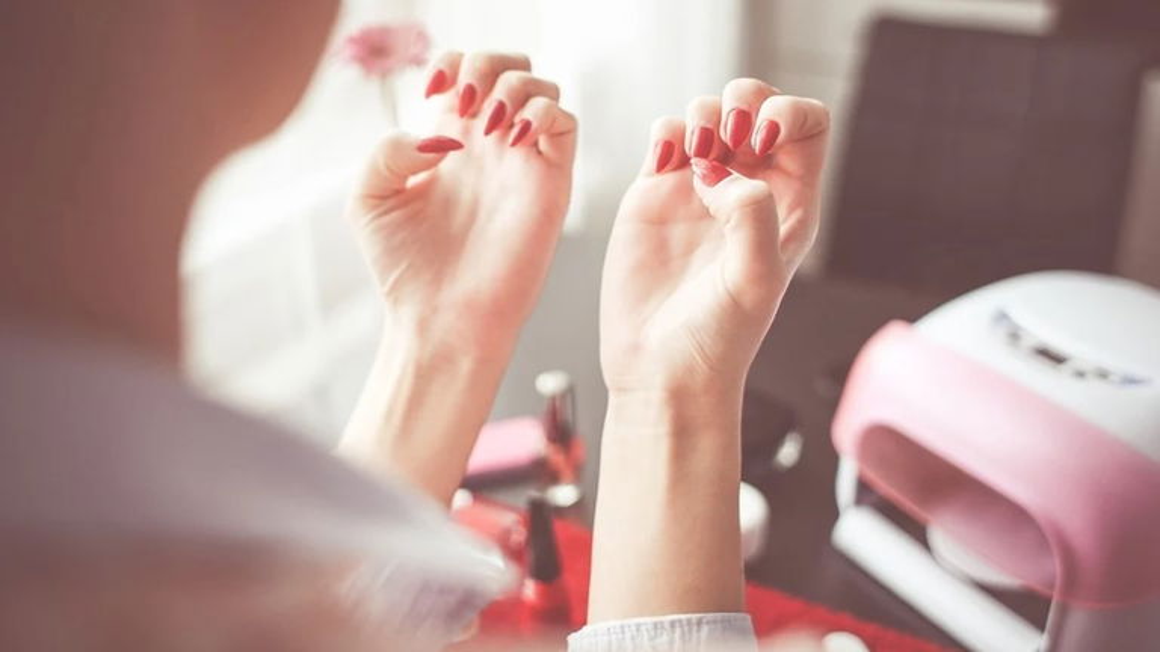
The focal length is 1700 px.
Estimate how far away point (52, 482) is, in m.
0.437
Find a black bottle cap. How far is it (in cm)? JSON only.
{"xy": [541, 542], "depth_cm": 75.4}
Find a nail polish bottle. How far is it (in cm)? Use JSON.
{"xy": [561, 438], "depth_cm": 84.4}
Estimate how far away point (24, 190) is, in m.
0.456
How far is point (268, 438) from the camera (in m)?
0.460
